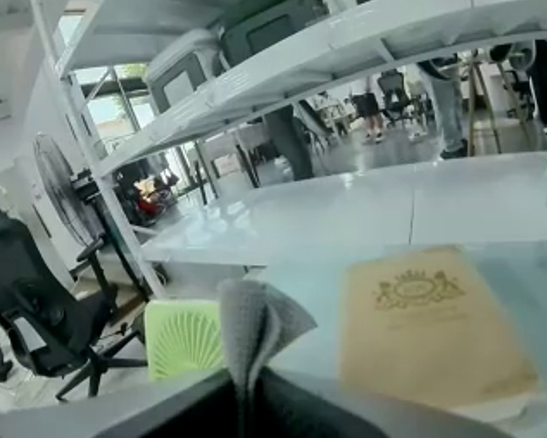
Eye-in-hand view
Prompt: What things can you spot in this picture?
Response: I can see a grey cloth, a green slatted item, a tan item with a crest, white shelves, office chairs, a fan and some people.

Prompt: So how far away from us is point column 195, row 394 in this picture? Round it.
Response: 7 centimeters.

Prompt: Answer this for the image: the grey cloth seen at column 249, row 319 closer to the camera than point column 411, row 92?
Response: Yes.

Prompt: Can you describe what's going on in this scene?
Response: A gripper is holding a bunched grey cloth over a white surface, next to a green slatted item and a flat tan item with a crest printed on it. White shelving stands over the surface, and a black office chair and a fan are off to the left. In the background, people are standing in a bright room with large windows.

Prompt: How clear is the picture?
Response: It is bright but rather soft and blurry, with wide-angle distortion.

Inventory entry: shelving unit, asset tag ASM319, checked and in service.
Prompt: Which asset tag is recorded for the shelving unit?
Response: The recorded asset tag is ASM319.

